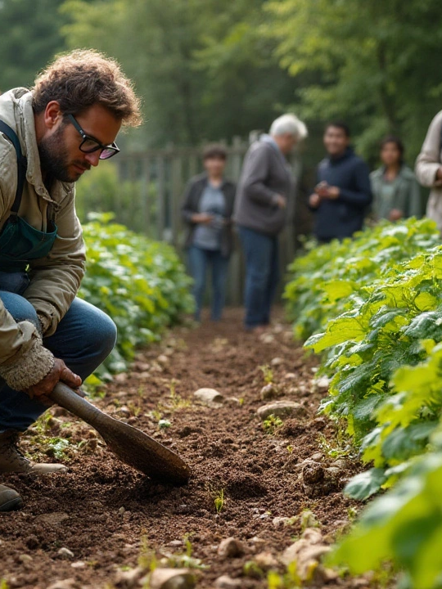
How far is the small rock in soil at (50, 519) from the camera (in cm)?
324.4
